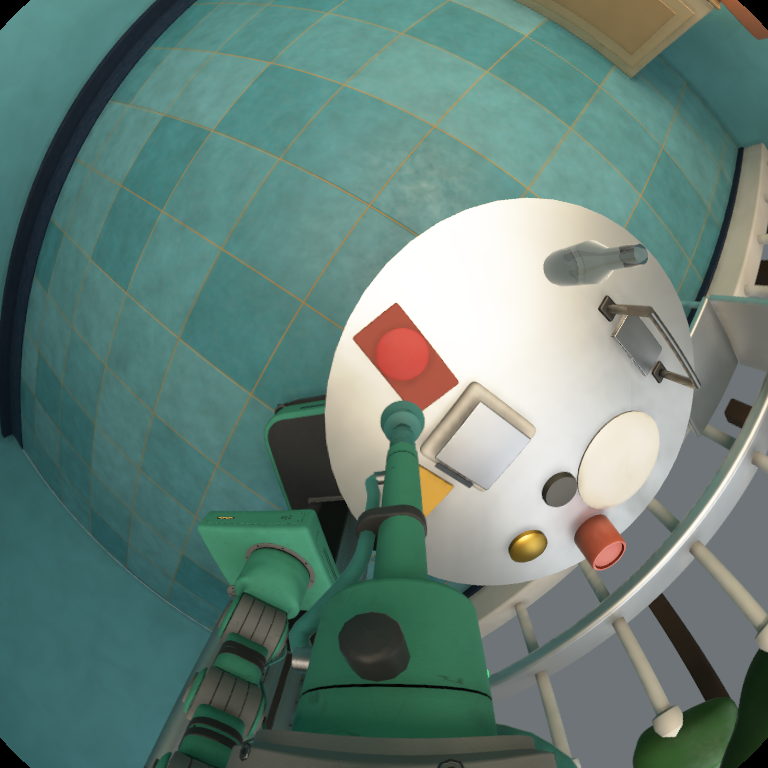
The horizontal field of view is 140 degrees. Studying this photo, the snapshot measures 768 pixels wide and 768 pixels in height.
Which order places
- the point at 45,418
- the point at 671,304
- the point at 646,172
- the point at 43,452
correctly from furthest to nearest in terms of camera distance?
the point at 43,452 > the point at 45,418 > the point at 646,172 > the point at 671,304

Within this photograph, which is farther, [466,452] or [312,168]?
[312,168]

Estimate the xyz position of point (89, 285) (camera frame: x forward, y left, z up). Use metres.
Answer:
(1.300, 1.864, 0.624)

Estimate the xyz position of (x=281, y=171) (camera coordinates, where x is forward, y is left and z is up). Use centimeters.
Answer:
(113.9, 46.0, 95.4)

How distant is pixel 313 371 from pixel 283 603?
0.99 meters

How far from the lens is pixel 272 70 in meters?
0.98

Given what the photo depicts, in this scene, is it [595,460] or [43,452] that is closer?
[595,460]

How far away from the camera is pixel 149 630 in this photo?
1.61 metres

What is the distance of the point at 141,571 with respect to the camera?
6.229ft

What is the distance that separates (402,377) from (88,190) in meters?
2.46

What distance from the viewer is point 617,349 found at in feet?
1.72

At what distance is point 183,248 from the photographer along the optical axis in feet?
4.07

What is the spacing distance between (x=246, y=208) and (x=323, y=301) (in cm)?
59.3

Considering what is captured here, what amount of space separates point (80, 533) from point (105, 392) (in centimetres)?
190.0

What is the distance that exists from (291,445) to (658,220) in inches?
83.56

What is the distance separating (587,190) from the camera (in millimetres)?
1069

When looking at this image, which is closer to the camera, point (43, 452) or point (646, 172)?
point (646, 172)

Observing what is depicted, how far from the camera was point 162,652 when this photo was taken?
1517 millimetres

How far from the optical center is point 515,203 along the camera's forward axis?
1.559ft

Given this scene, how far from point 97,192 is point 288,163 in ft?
4.73

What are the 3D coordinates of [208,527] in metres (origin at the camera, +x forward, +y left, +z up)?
(0.606, 0.412, -0.337)

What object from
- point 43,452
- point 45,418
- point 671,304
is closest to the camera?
point 671,304

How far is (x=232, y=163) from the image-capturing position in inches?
44.41
